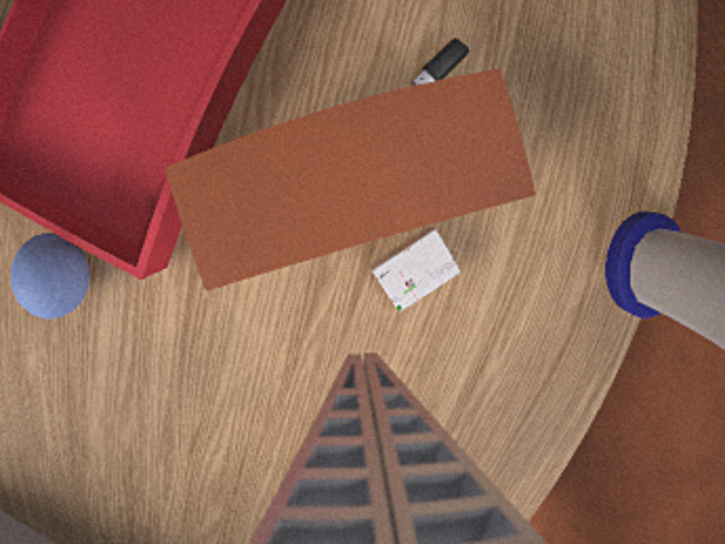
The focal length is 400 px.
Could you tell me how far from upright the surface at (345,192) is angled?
Approx. 90 deg.
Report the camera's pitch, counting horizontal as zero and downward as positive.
Approx. 78 deg.
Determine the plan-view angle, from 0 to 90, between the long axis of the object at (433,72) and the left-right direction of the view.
Approx. 47 deg.
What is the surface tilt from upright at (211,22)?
Approx. 90 deg.
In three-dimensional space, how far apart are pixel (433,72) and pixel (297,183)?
Approx. 14.9 centimeters.
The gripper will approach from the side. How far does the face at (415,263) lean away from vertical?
Approx. 90 deg.
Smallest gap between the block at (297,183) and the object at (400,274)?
Approx. 1.6 centimeters.
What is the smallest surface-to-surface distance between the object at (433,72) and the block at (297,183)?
Approx. 1.4 centimeters.
